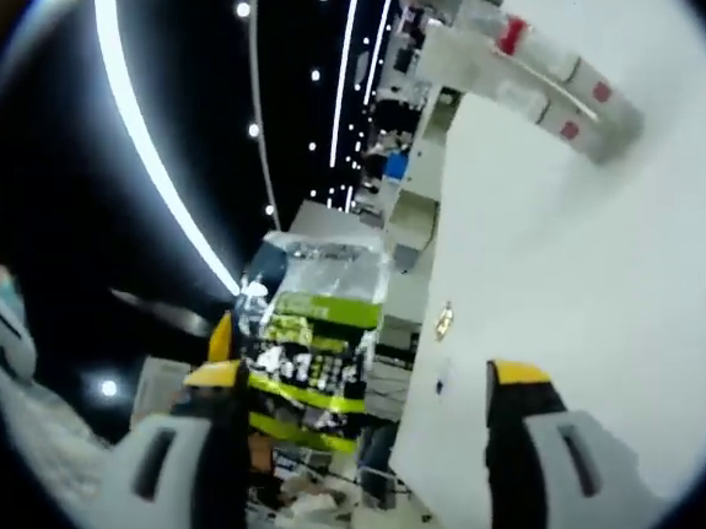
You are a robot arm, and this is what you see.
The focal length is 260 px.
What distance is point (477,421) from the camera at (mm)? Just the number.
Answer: 236
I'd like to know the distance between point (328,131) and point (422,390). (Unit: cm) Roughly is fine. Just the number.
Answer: 558
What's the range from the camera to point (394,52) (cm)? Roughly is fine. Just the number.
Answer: 418
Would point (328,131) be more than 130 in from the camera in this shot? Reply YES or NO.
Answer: YES.
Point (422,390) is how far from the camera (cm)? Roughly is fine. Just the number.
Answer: 43
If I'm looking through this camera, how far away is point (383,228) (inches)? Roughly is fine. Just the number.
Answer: 154
